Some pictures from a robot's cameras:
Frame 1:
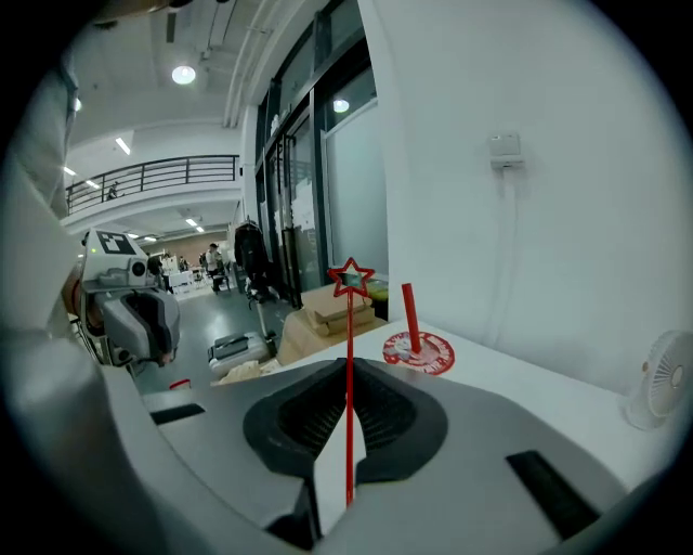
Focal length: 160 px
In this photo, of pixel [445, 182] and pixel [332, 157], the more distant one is pixel [332, 157].
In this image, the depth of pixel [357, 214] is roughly 113.1 cm.
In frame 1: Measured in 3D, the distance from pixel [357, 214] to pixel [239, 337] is 108.8 cm.
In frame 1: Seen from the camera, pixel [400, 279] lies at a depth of 56.5 cm.
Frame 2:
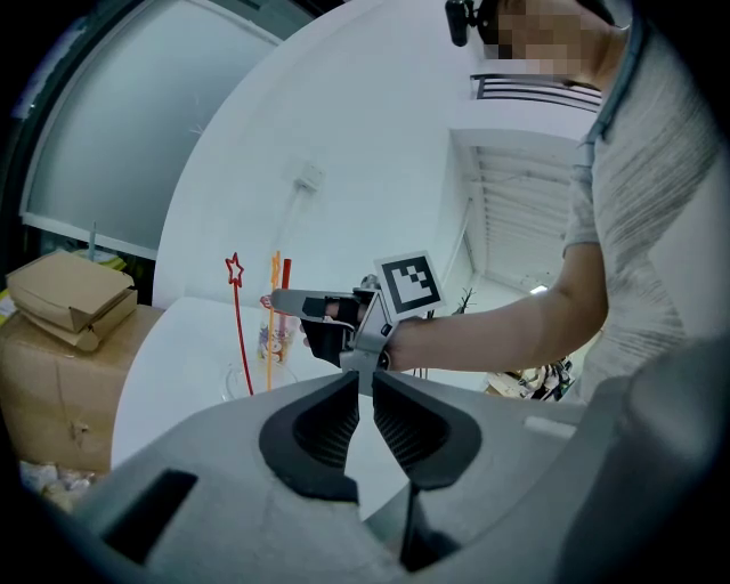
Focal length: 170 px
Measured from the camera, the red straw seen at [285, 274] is 28.2 cm away.
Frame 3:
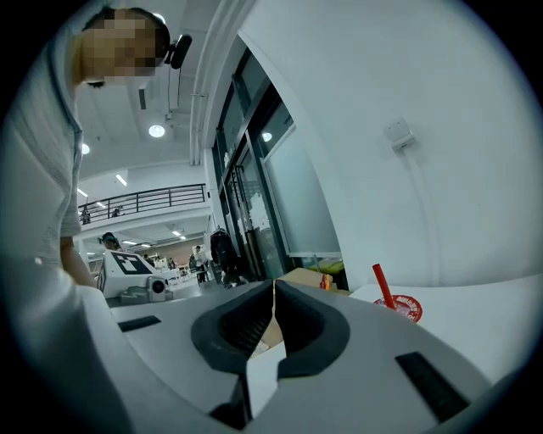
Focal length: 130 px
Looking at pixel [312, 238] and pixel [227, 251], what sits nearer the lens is pixel [312, 238].
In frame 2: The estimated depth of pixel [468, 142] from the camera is 109.0 cm.
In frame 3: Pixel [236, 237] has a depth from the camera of 288.0 cm.
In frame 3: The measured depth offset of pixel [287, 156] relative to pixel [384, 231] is 83.2 cm.
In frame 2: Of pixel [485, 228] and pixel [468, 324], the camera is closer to pixel [468, 324].
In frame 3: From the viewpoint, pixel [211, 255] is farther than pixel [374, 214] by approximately 221.0 cm.
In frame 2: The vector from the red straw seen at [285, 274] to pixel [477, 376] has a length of 83.9 cm.
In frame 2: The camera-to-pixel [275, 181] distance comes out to 47.4 cm.
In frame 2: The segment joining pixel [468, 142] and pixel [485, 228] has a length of 215.9 cm.
